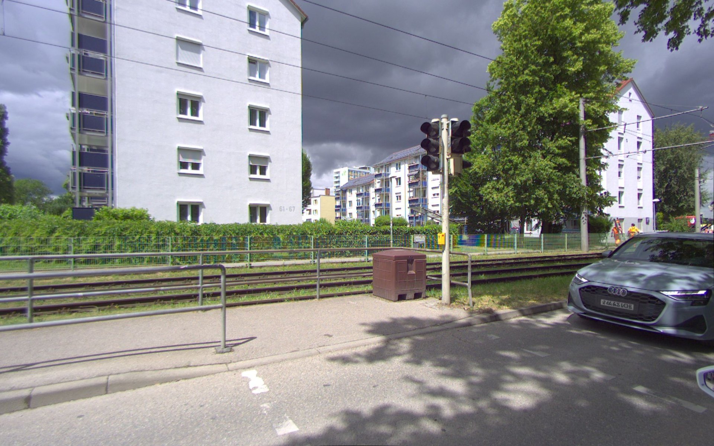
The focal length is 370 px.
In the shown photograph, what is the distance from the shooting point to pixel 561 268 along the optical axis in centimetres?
1256

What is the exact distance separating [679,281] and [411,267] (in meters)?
3.74

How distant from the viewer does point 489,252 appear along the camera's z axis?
1918cm

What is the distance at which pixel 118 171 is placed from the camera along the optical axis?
17.6 m

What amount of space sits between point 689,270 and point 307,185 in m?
37.9

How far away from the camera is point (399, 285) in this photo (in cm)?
660

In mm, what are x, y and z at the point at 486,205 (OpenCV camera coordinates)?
(8853, -1358, 25559)

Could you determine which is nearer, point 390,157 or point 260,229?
point 260,229

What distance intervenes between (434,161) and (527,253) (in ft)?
49.5

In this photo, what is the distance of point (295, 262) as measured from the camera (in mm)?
13761

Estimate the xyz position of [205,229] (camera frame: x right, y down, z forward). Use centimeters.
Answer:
(-591, 13, 1405)

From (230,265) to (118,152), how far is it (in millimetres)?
9822

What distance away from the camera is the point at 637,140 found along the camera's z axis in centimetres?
4125

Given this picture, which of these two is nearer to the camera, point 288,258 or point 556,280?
point 556,280

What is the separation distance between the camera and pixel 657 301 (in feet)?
16.4

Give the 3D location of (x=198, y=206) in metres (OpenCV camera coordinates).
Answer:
(-8.73, -0.99, 19.75)

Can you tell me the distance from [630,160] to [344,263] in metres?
41.1

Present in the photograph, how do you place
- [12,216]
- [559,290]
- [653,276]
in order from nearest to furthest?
[653,276]
[559,290]
[12,216]

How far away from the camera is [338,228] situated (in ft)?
56.2

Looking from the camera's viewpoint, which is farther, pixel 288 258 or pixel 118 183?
pixel 118 183

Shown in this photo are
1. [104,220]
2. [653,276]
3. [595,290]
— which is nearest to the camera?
[653,276]

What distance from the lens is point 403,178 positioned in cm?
6667

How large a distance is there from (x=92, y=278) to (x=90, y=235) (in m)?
3.54
